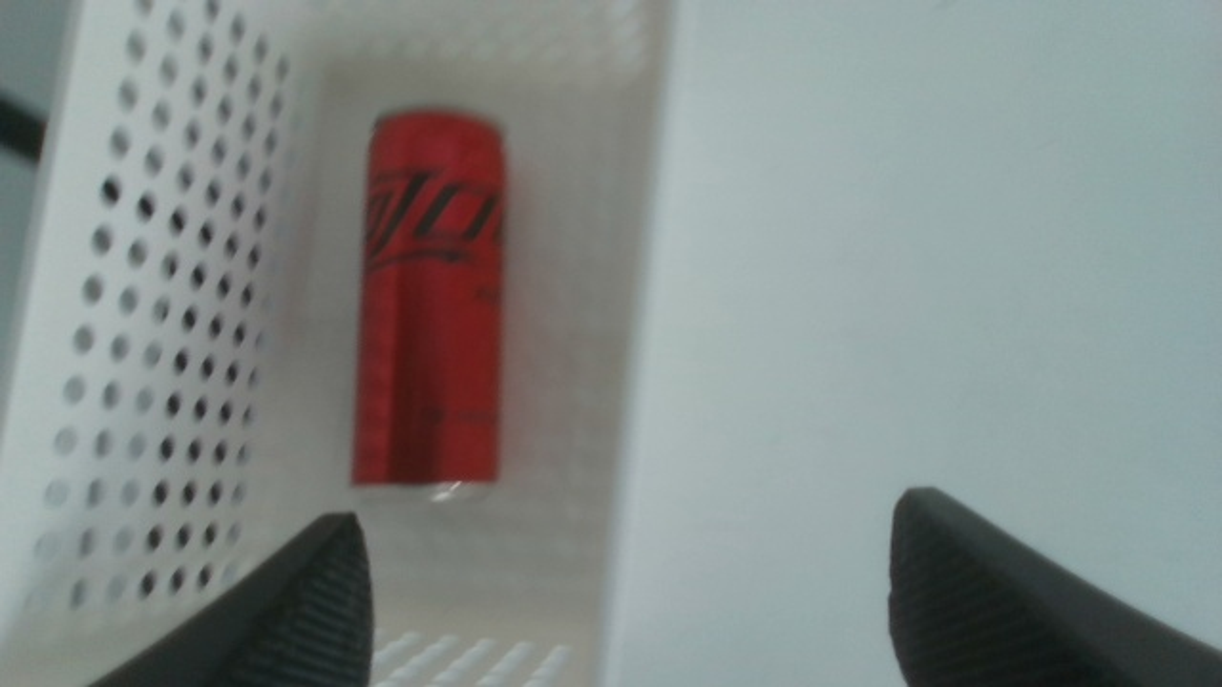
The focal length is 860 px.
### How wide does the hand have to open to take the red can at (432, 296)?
5.0 cm

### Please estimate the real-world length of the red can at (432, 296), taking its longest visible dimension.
13.5 cm

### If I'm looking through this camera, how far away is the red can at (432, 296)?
30.8 cm

